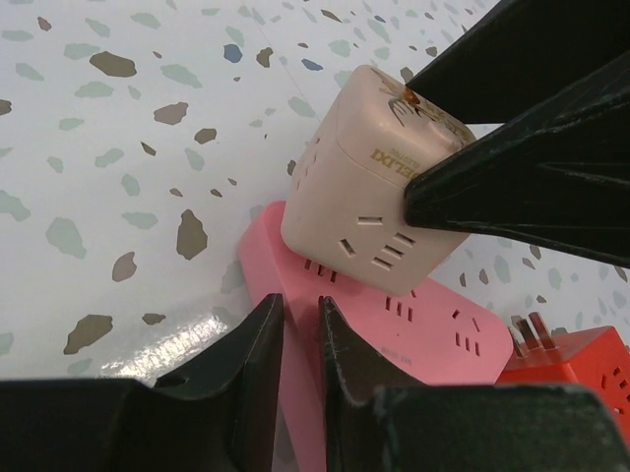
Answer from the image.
To widen the gap between the pink power strip at <438, 336> and the red cube adapter at <592, 358> by nudging only the red cube adapter at <592, 358>, which side of the red cube adapter at <592, 358> do you touch, left or right, in the camera's view?
Left.
With pixel columns counted from the left edge, is the centre column minus the pink power strip at <438, 336>'s column positive or negative?
Negative.
If this photo were mirrored side-to-side, on which side of centre would the red cube adapter at <592, 358> be: right or left?
Left.
In a nearest-first ordering of the pale beige plastic cube adapter at <381, 135> and the pink power strip at <438, 336> by distance from the camera, would placing the pink power strip at <438, 336> second be correct or wrong?
Correct.
With equal real widths, which would appear wider in the image: the red cube adapter at <592, 358> or the pale beige plastic cube adapter at <381, 135>?
The pale beige plastic cube adapter.
Sweeping a ruler's edge bottom-to-top across the picture, which object does it meet first, the pale beige plastic cube adapter at <381, 135> or the pink power strip at <438, 336>?
The pink power strip.
